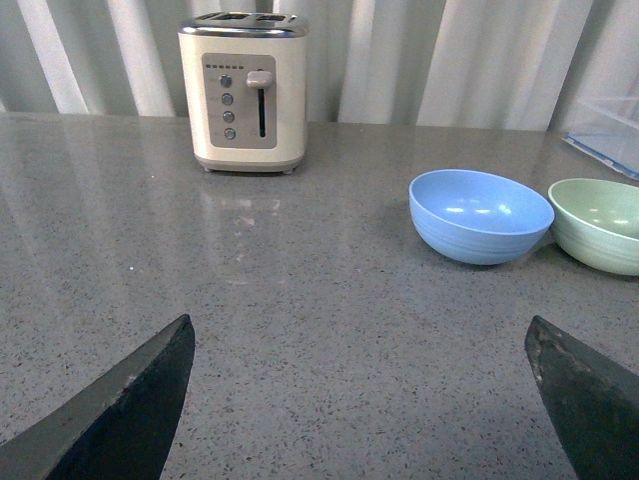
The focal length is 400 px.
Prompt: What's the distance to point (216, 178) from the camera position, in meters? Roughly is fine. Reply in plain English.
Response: Somewhere near 0.54m.

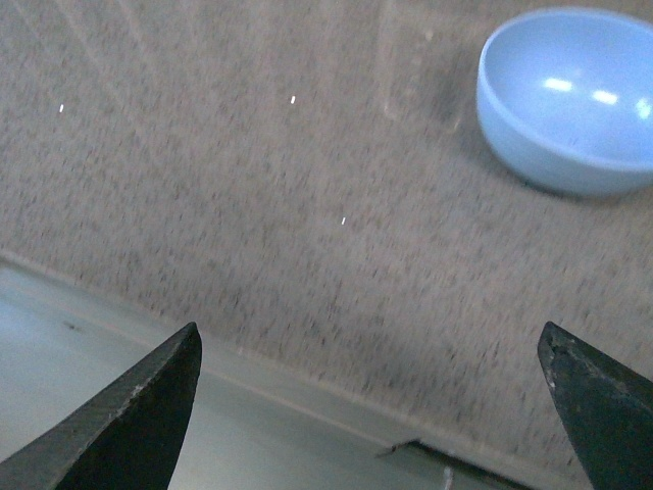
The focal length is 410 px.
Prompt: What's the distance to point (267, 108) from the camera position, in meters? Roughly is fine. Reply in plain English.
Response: Somewhere near 0.31m.

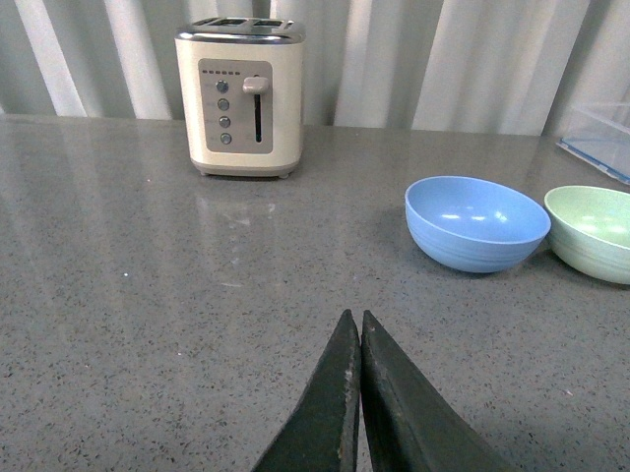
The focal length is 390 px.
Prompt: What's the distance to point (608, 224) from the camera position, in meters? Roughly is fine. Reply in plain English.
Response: Somewhere near 0.43m.

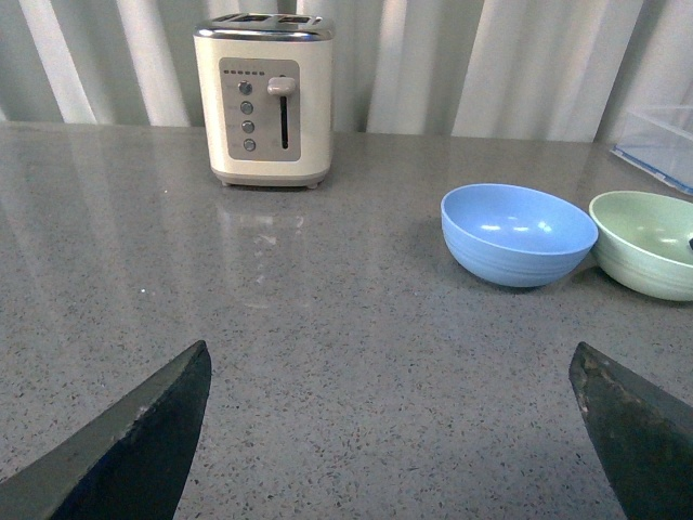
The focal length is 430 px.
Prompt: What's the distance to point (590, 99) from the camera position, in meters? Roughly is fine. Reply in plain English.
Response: Somewhere near 0.74m.

